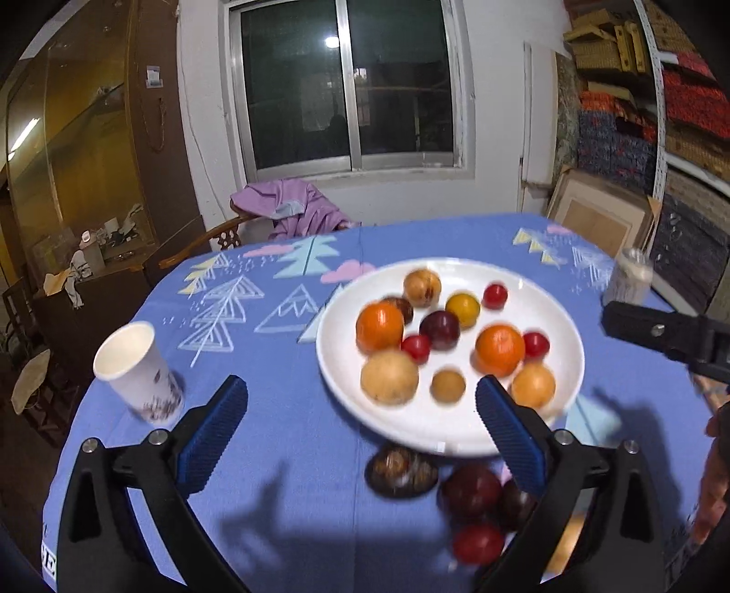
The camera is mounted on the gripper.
Prompt: Scanning the photo from its right edge to its left, does the centre come before or after the paper cup?
Response: before

Prompt: Viewing this image upside down (turned, not mirrored), which side of the paper cup is the tan round fruit @ 388,377 on, left or right?
Response: left

